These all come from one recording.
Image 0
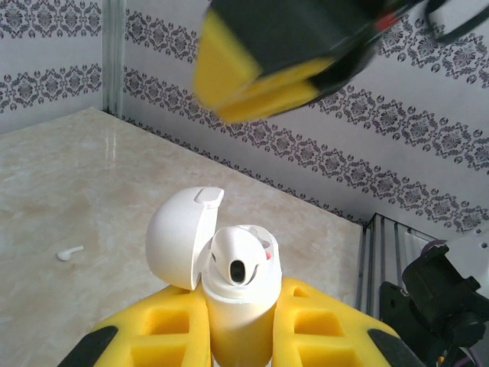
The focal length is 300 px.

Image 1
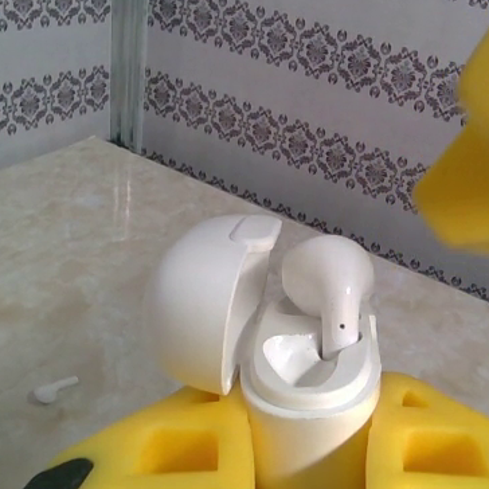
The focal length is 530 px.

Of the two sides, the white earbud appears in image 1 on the right.
